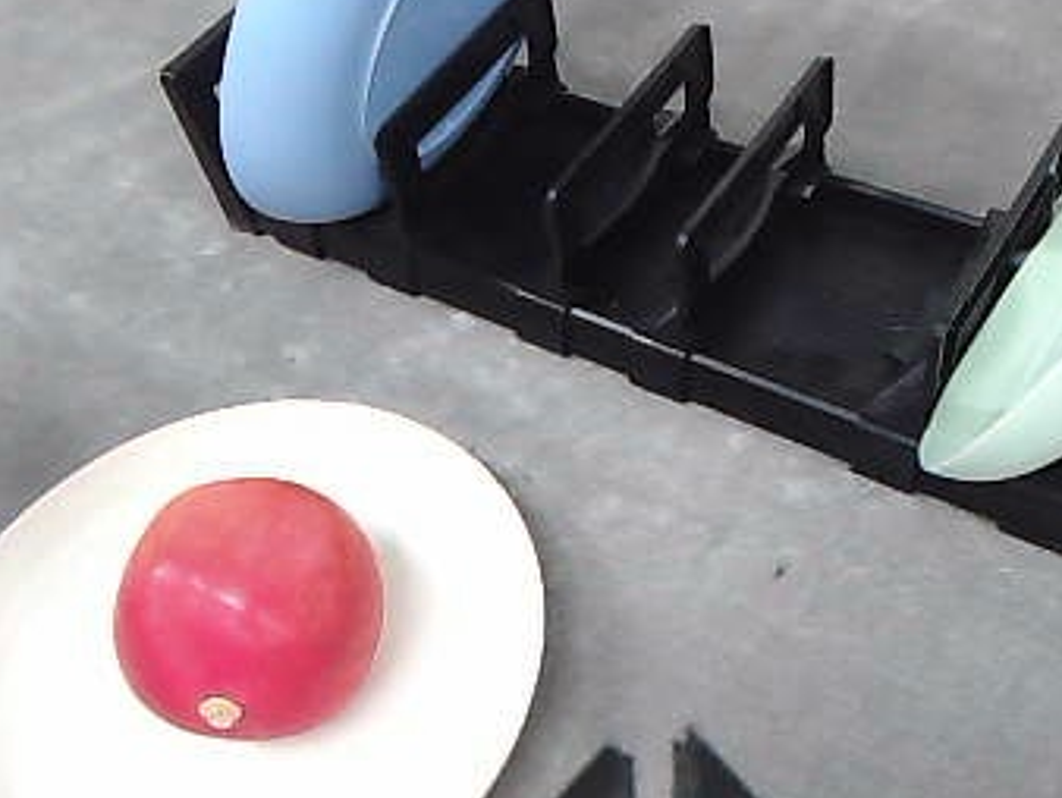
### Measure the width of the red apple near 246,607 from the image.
77 mm

